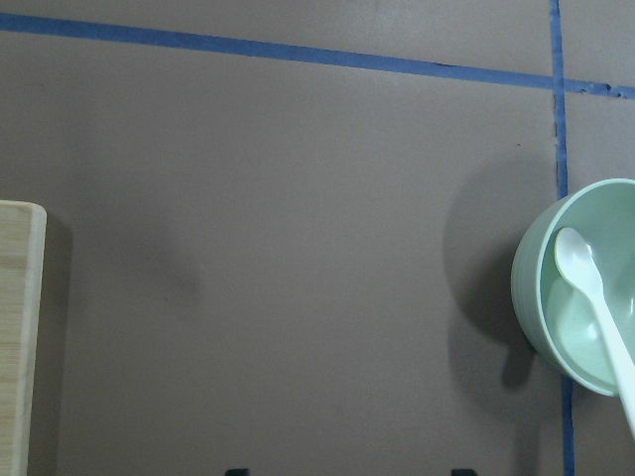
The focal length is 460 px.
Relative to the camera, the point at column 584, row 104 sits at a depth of 0.352m.
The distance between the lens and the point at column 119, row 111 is 0.267m.
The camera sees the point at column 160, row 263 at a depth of 0.268m.
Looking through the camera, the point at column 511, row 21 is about 0.339m away.
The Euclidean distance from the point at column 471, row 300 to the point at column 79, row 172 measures 0.260m.
